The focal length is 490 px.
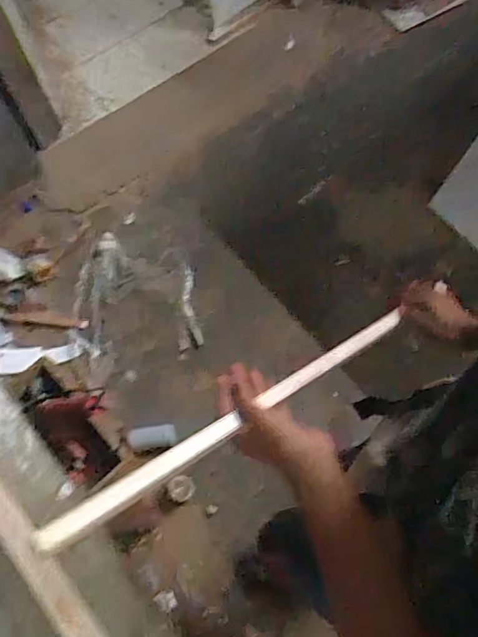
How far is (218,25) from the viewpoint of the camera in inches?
83.25

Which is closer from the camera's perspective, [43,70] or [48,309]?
[48,309]

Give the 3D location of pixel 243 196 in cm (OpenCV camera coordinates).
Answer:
(1.5, -45.8, 184.0)

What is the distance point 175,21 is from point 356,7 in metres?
0.78

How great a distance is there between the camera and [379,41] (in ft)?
7.15

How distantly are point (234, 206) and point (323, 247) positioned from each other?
14.57 inches

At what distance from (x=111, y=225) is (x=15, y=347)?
549 mm

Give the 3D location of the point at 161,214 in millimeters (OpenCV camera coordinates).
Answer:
(-284, -382, 1803)

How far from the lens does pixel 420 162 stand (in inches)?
72.66

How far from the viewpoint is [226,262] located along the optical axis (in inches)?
71.09

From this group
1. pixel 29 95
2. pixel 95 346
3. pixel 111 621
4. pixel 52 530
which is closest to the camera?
pixel 52 530

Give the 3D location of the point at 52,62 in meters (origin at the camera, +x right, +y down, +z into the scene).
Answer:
(-0.733, -1.008, 1.939)

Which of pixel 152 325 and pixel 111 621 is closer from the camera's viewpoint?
pixel 111 621

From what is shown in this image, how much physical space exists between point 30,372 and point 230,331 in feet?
2.17

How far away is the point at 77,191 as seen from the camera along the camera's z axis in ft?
6.16

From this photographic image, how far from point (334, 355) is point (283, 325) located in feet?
3.74

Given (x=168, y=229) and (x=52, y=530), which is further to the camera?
(x=168, y=229)

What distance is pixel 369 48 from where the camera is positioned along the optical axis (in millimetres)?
2166

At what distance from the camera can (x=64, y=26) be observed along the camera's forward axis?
6.507 feet

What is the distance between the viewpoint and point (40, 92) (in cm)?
181.9

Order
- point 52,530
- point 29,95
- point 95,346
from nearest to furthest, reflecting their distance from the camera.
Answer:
1. point 52,530
2. point 95,346
3. point 29,95

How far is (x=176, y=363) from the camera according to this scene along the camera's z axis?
1.62m

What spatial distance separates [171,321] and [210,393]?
0.29 meters
